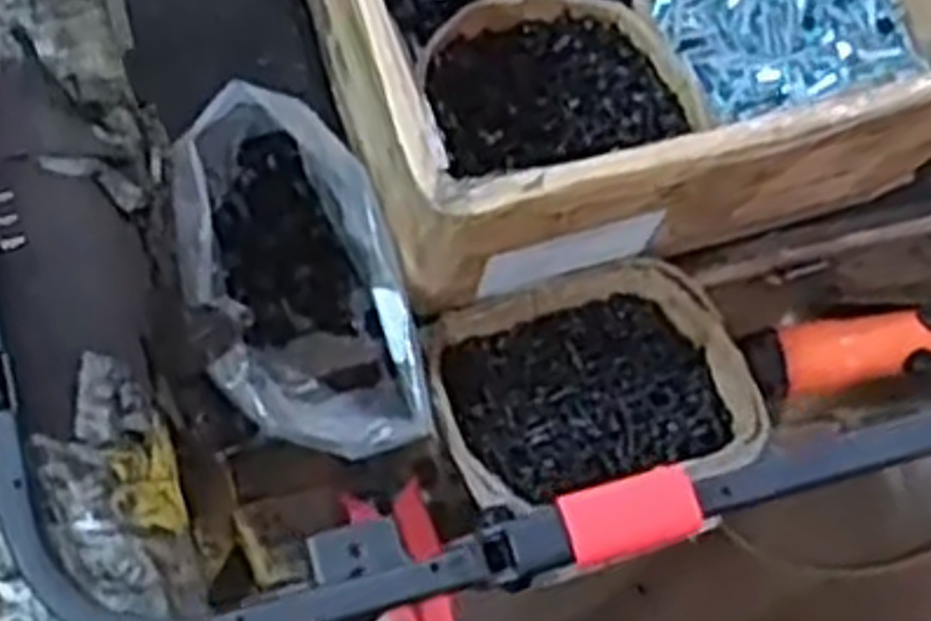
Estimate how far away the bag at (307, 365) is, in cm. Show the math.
Endpoints: (233, 81), (345, 462)
True span ≈ 22.2 cm
Span in the image = √((345 − 233)² + (462 − 81)²) = 397 px
Focal length ≈ 1400 px
Depth = focal length × true span / span in the image = 1400 × 22.2 / 397 = 78.3 cm
